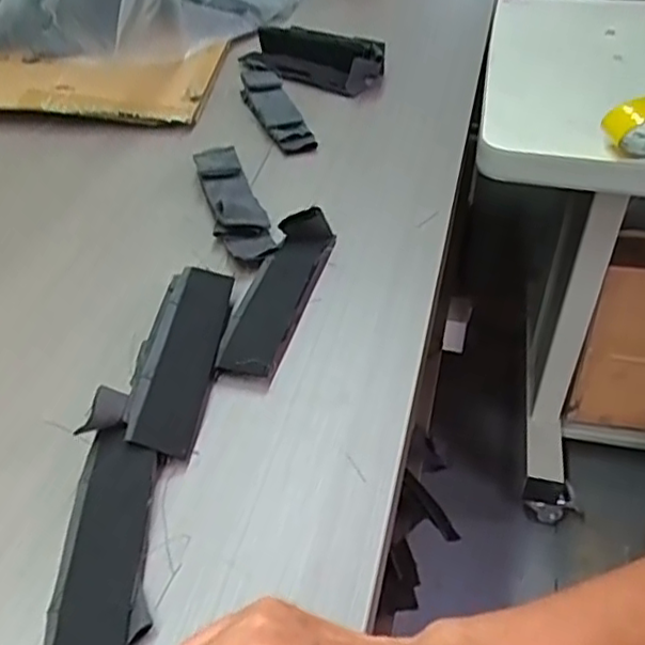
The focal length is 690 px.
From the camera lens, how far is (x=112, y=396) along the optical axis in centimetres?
45.9

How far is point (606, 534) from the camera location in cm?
115.8

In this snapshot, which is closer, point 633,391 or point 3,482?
point 3,482

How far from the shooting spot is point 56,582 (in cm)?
38.4

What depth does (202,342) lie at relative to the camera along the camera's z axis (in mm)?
521

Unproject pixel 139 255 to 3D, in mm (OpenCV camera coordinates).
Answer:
(-170, -62, 635)

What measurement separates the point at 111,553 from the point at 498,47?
1.06 metres

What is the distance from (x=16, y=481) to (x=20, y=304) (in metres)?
0.20

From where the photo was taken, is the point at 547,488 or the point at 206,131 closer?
the point at 206,131

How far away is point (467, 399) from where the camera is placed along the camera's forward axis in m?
1.41

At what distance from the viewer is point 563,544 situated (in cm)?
116.7

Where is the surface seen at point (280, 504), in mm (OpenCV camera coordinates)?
(-27, 115, 434)

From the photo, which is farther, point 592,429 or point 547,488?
point 592,429

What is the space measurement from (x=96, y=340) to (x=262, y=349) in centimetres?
13.6

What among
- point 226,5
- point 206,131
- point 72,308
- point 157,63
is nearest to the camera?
point 72,308

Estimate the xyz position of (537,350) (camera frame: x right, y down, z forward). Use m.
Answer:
(0.375, 0.049, 1.196)

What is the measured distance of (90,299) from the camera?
59.1cm

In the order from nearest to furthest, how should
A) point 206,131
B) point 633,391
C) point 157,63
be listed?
point 206,131 < point 157,63 < point 633,391

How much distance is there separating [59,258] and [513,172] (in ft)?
1.63

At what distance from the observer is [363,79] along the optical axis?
90.3 centimetres

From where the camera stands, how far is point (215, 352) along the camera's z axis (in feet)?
1.71

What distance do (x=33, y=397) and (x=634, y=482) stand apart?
105.9 centimetres

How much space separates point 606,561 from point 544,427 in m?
0.24
